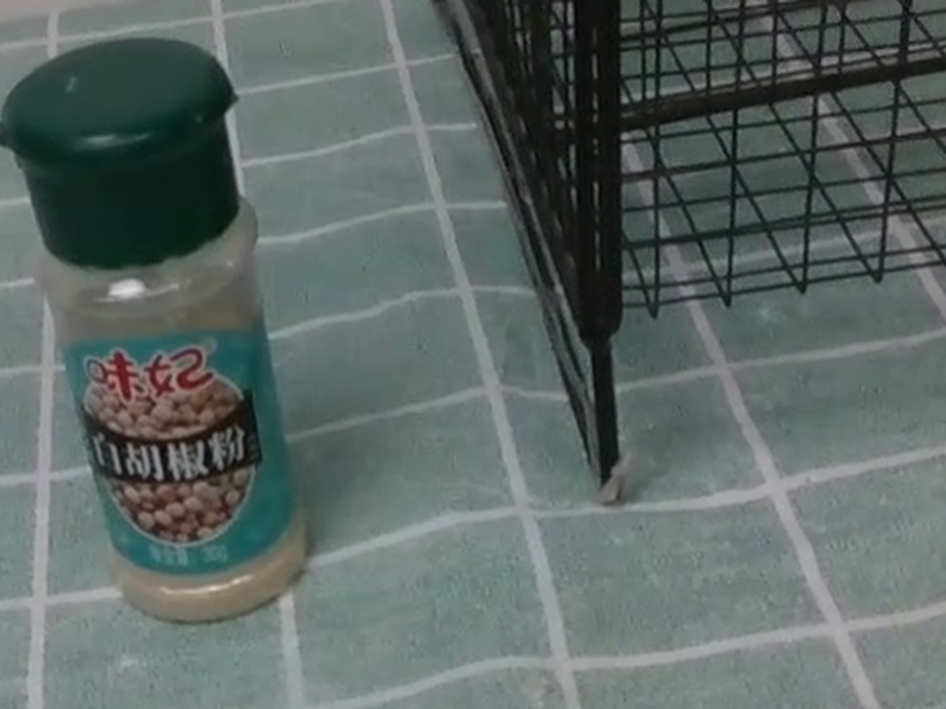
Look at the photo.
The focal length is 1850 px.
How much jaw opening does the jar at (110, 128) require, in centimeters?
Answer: Just about 3.5 cm.
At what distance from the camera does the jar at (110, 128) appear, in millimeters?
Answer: 281 mm, roughly.
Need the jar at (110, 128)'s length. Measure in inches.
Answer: close to 4.1 in
